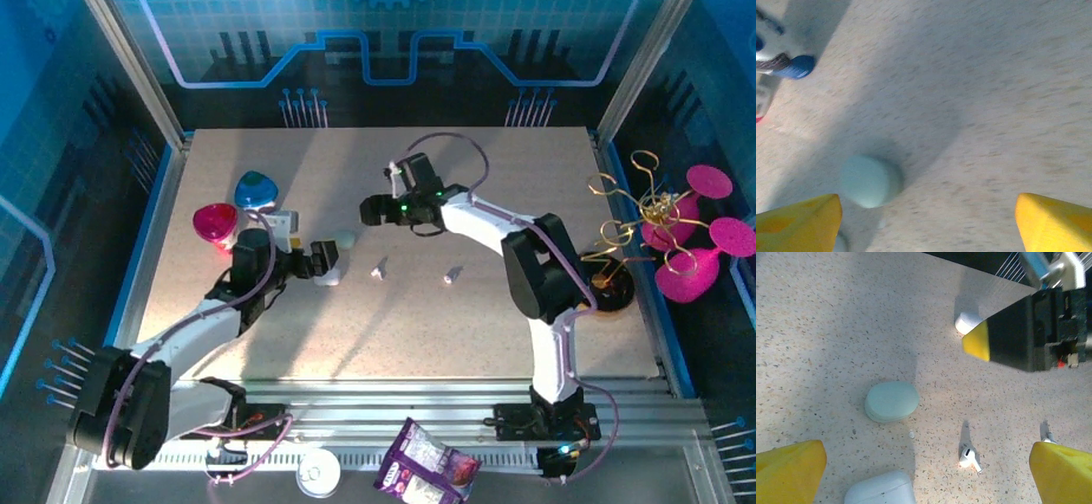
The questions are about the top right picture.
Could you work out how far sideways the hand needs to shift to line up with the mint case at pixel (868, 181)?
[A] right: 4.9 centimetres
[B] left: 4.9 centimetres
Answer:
B
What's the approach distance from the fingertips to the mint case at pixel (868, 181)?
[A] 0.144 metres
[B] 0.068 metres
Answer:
B
